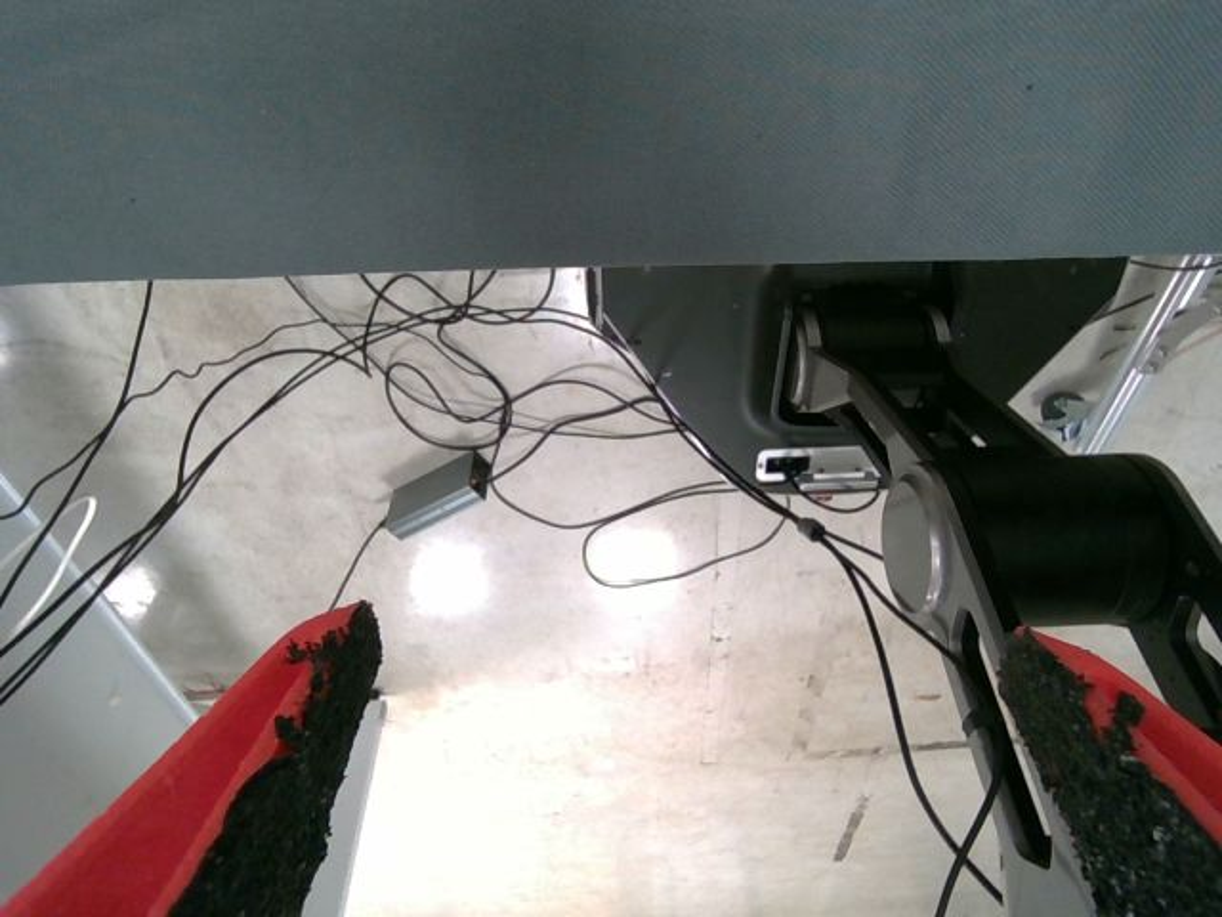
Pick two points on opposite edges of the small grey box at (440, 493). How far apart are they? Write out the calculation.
Actual size ≈ 21.6 cm
Endpoints: (387, 520), (489, 469)
Apparent size = √((489 − 387)² + (520 − 469)²) = 114 px
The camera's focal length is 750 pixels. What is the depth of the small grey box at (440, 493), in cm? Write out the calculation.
Distance = focal length × actual size ÷ apparent size = 750 × 21.6 ÷ 114 = 142.1 cm
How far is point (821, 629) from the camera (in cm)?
181.0
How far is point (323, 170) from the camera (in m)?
0.174
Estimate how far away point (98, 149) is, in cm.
16.9
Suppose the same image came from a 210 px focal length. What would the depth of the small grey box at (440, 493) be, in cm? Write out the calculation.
Distance = focal length × actual size ÷ apparent size = 210 × 21.6 ÷ 114 = 39.8 cm
